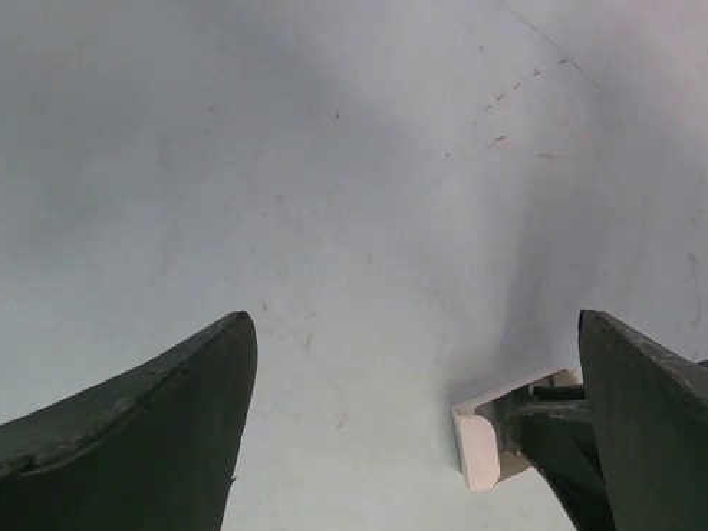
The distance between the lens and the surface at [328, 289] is 0.218 m.
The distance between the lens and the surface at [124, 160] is 0.187 m.
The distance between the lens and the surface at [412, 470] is 0.232 m.
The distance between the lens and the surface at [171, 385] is 0.104 m.
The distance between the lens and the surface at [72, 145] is 0.181 m.
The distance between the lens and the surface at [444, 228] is 0.243 m.
